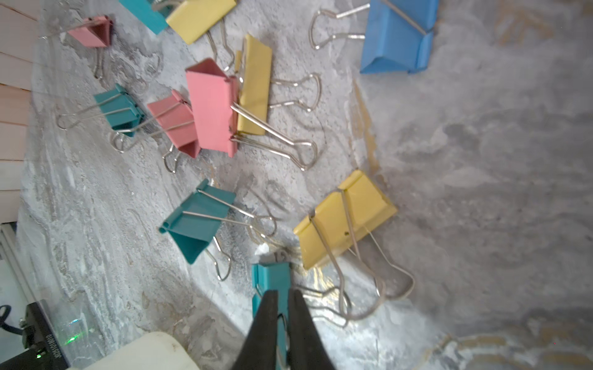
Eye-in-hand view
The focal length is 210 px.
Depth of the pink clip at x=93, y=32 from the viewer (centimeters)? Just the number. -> 21.4
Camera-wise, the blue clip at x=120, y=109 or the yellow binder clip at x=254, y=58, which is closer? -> yellow binder clip
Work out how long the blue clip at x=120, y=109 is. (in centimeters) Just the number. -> 4.4
